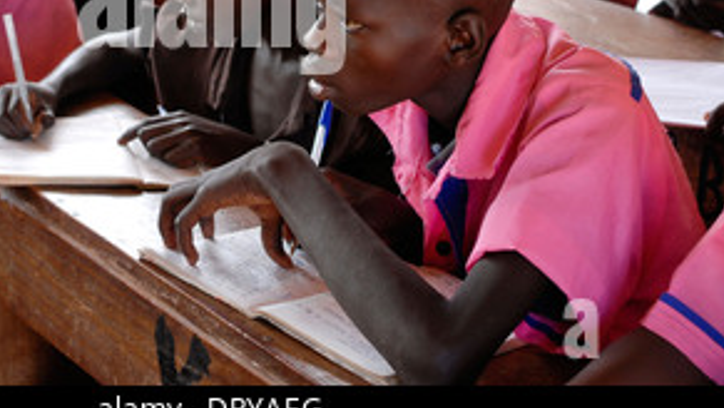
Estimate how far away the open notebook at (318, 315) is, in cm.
138.8
